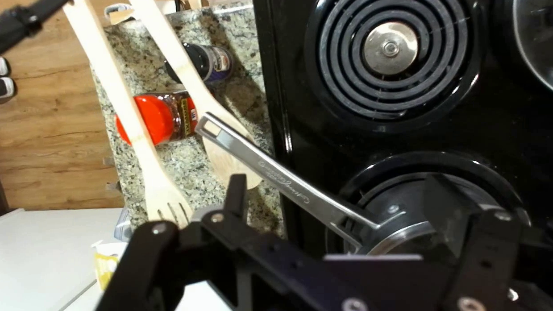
- Compute the depth of the black-capped bottle @ (218, 63) in camera coordinates.
- 39 cm
- Which is nearest the camera out of the wooden spatula-spoon @ (195, 85) and the spot at (72, 51)?
- The wooden spatula-spoon @ (195, 85)
- From the camera, how far is the lidded saucepan @ (401, 216)?
- 29 cm
- Hey, which is nearer the camera, the spot at (216, 60) or the spot at (74, 121)?
- The spot at (216, 60)
- Is the spot at (433, 131) or is the spot at (176, 301) the farther one from the camera?
- The spot at (433, 131)
- Please determine how far apart the wooden spatula-spoon @ (195, 85) and the black-capped bottle @ (218, 63) are.
- 6 cm
- Check which of the spot at (274, 235) and the spot at (226, 209) is farther from the camera.
- The spot at (226, 209)
